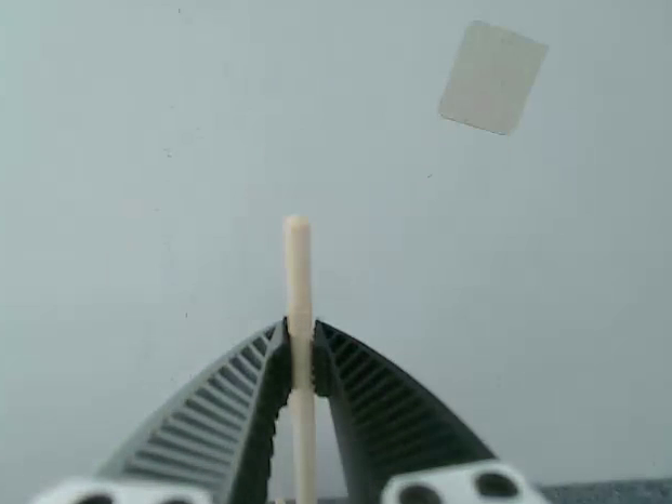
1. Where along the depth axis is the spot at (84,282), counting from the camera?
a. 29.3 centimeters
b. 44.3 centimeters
a
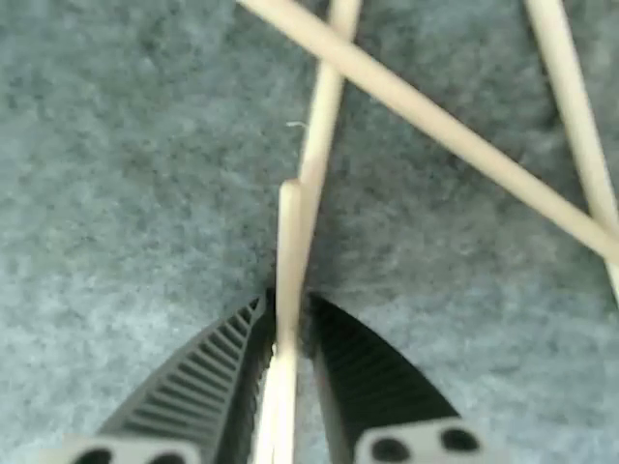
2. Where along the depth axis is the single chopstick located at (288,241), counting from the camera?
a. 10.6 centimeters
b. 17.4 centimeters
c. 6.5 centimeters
a
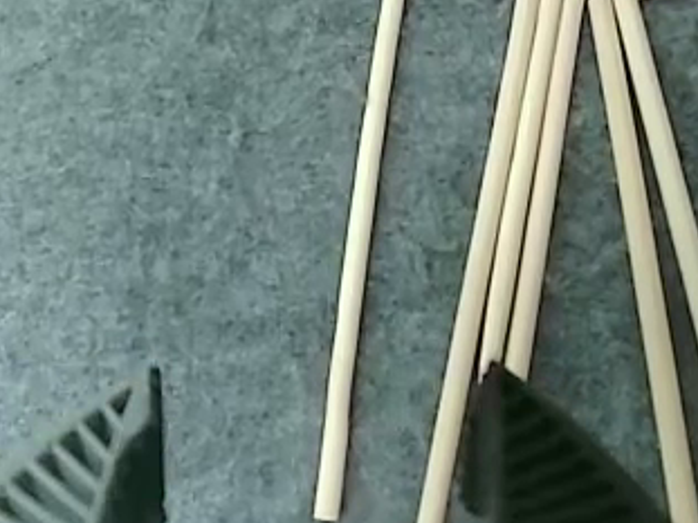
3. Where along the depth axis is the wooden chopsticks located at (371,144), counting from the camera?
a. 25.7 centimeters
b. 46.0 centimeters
a
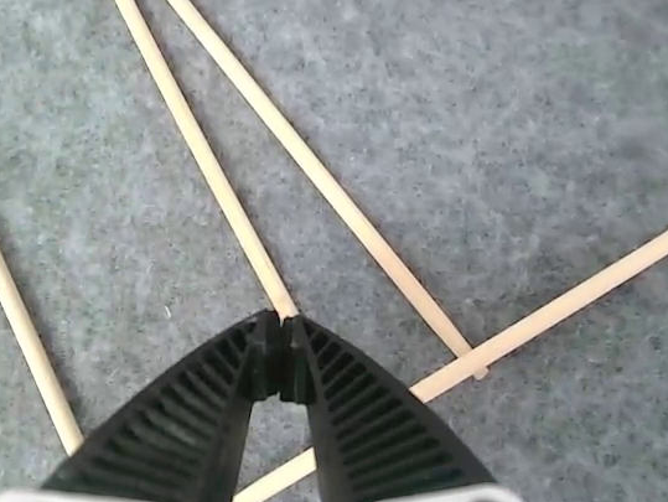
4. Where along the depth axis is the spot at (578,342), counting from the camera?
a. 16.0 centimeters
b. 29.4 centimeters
a
